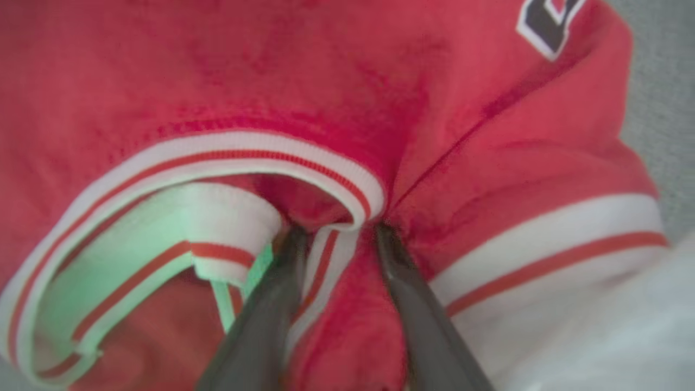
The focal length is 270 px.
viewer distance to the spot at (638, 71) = 4.1 inches
